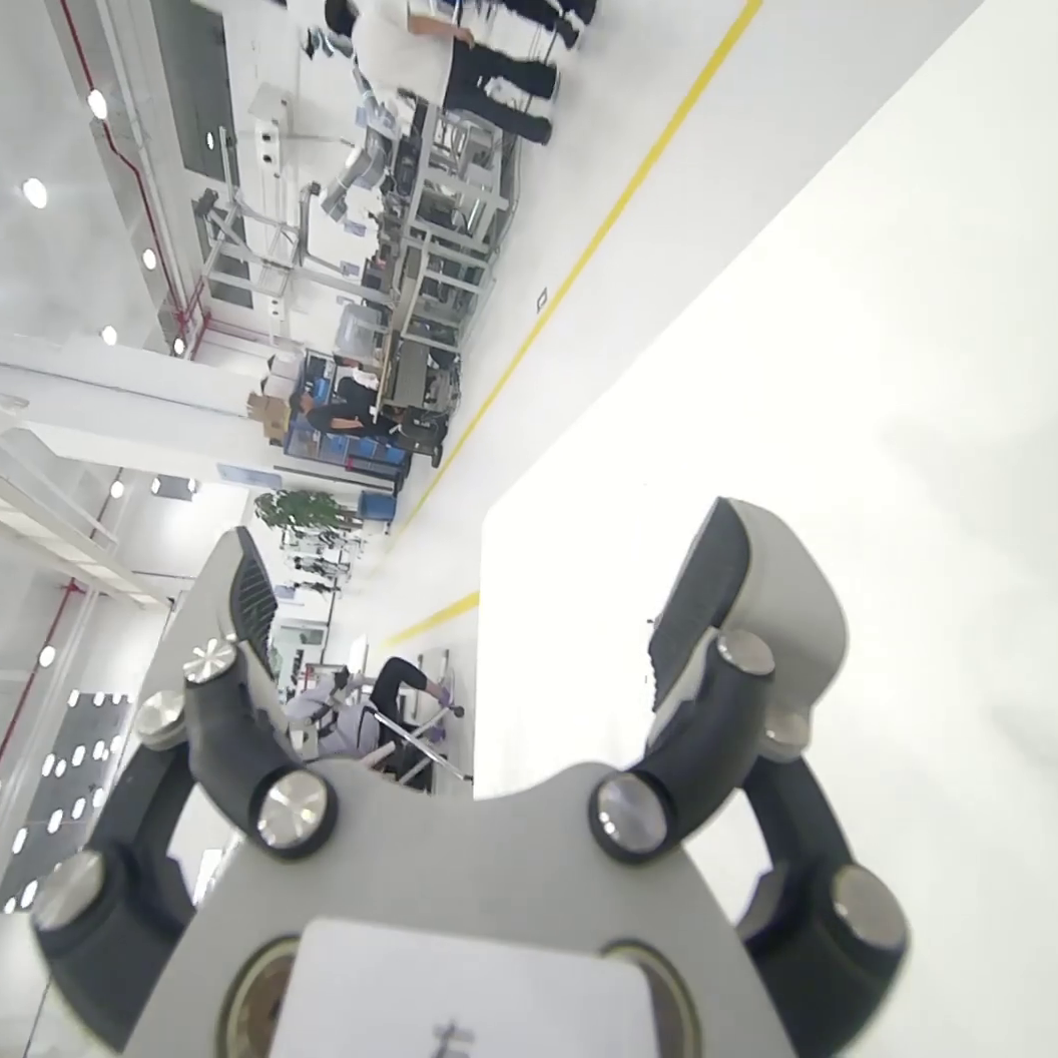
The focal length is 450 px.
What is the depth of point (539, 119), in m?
3.173
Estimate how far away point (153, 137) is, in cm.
500.5
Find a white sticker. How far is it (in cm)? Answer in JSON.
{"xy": [366, 990], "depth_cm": 4.3}
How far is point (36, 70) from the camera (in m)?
3.791
